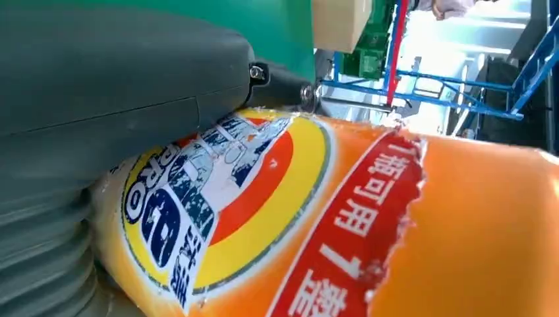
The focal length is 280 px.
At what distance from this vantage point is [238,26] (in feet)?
1.533

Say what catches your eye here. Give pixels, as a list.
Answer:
- label (218, 199)

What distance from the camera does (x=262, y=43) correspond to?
559 millimetres
